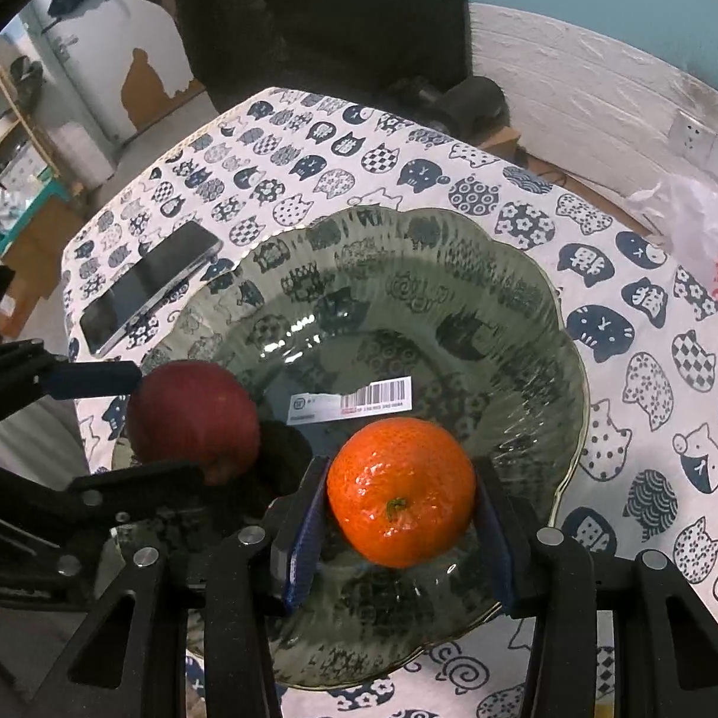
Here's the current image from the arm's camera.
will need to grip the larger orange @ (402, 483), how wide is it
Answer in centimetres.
~4.2 centimetres.
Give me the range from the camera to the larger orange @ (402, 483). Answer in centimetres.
~9.5 centimetres.
